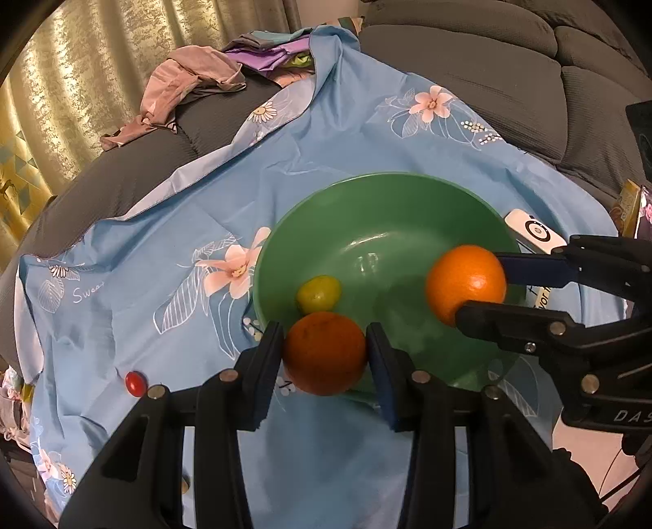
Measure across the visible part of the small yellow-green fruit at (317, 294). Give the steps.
True size ≈ 4.3 cm
Opposite edges: (295, 298), (341, 290)
Size in the image = sqrt((341 - 295)^2 + (298 - 290)^2) = 47 px
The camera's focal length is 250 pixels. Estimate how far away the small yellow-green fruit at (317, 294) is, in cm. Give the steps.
Depth = focal length * true size / size in the image = 250 * 4.3 / 47 = 22.9 cm
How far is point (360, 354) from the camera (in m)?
0.105
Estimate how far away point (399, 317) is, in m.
0.218
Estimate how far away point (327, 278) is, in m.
0.231
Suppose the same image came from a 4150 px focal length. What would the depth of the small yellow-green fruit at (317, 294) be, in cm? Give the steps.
Depth = focal length * true size / size in the image = 4150 * 4.3 / 47 = 379.7 cm
